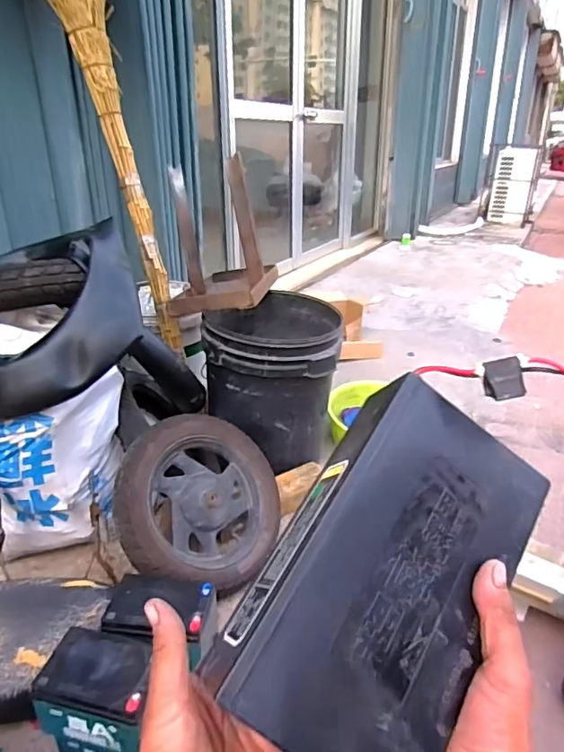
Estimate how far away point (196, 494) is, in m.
1.069
